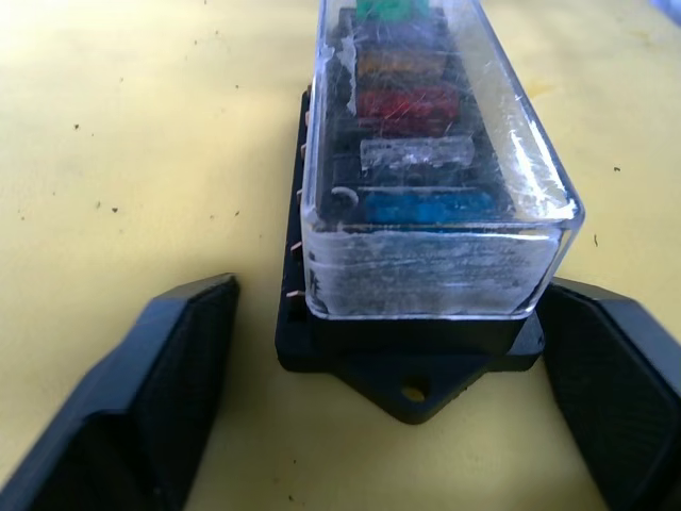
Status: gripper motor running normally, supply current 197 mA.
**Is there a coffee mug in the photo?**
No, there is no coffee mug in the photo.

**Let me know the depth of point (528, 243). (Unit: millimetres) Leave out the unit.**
65

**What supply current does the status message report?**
The status message reports a supply current of 197 mA.

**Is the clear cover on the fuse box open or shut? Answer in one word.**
Shut

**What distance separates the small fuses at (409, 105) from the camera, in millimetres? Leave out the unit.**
84

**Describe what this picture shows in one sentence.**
A black fuse box with a scratched clear cover and colourful fuses inside sits on a yellowish surface between two dark gripper fingers.

